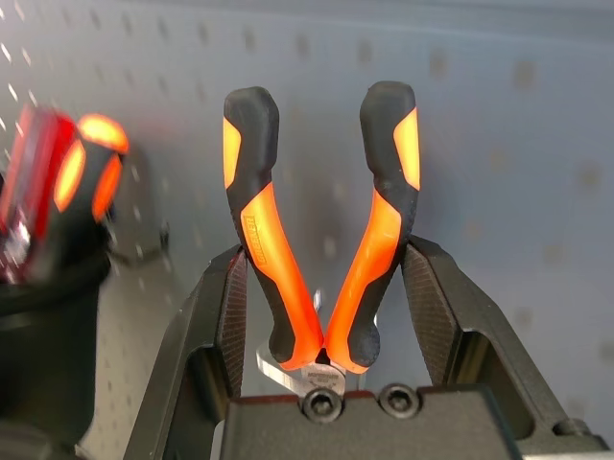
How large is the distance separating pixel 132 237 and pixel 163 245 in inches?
1.15

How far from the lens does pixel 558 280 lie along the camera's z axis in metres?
0.138

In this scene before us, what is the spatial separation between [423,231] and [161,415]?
0.118 m

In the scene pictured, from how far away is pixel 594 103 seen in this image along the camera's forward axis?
0.115 metres

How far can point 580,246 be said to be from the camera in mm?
130

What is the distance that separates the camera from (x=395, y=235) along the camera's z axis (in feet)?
0.402

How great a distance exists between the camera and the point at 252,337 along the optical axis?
22.9 centimetres

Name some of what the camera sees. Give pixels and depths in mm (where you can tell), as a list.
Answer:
- pliers (278,277): 129 mm
- pegboard (498,163)

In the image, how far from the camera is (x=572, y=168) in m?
0.124

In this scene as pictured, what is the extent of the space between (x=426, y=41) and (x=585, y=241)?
0.090 m

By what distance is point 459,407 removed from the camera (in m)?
0.067

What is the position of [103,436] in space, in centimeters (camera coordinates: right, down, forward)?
(-20.0, 20.7, 37.5)

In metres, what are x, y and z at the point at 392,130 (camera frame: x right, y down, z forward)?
(0.027, -0.030, 0.112)

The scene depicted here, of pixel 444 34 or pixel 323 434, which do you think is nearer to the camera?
pixel 323 434

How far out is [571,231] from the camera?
5.13 inches

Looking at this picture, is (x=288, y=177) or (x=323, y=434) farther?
(x=288, y=177)

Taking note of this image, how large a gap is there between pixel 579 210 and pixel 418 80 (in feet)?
0.237

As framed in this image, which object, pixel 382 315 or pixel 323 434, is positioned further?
pixel 382 315
